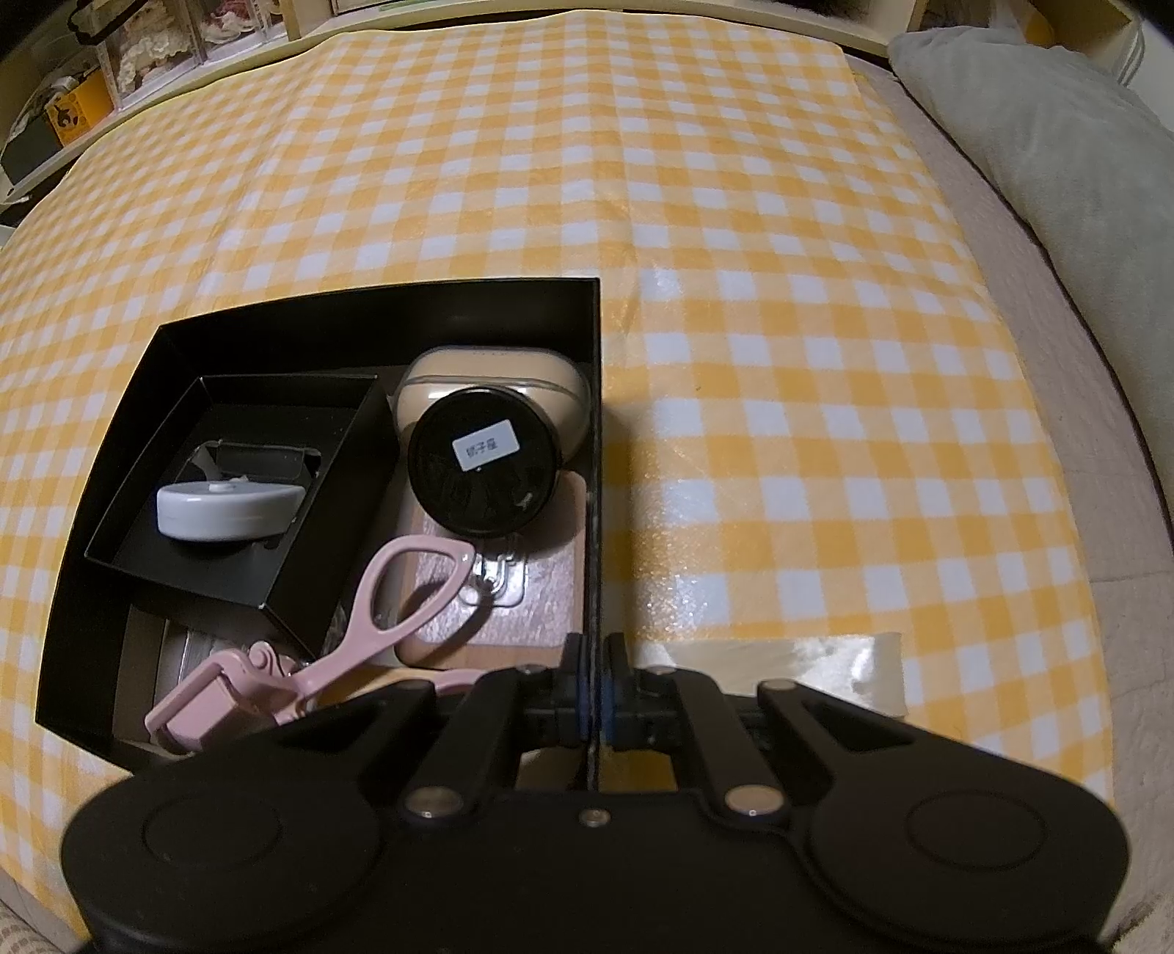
the round black jar at 481,459 width, estimated: 0.048 m
farthest of the pink eyelash curler at 353,632 and the checked cloth at 734,221: the checked cloth
